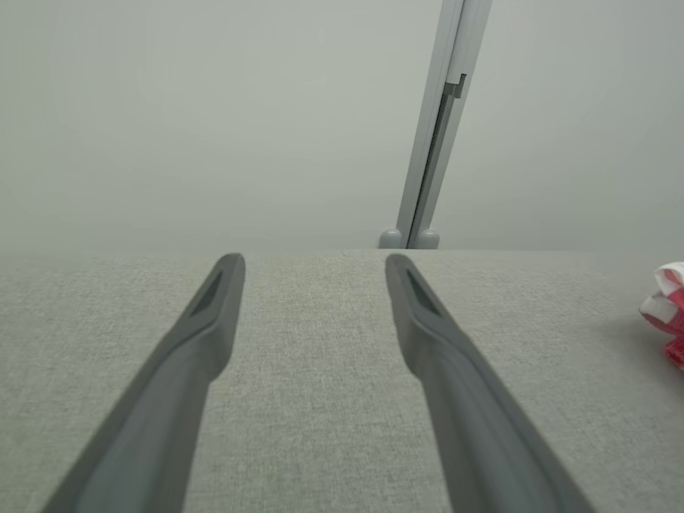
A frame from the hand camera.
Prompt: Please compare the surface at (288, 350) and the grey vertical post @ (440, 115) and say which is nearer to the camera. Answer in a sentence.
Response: Looking at the surface at (288, 350) and the grey vertical post @ (440, 115), what sits nearer the lens is the surface at (288, 350).

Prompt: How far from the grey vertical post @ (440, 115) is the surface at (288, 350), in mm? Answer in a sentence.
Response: From the surface at (288, 350) to the grey vertical post @ (440, 115) it is 502 millimetres.

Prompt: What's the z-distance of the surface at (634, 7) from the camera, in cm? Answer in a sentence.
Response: Measured from the camera, the surface at (634, 7) is 52.8 centimetres away.

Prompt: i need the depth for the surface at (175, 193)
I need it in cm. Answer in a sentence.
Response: The surface at (175, 193) lies at roughly 57.2 centimetres from the camera.

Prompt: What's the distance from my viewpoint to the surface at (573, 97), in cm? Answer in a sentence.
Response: In camera coordinates, the surface at (573, 97) has a depth of 58.9 centimetres.

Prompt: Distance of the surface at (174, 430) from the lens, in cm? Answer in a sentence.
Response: The distance between the lens and the surface at (174, 430) is 6.2 centimetres.

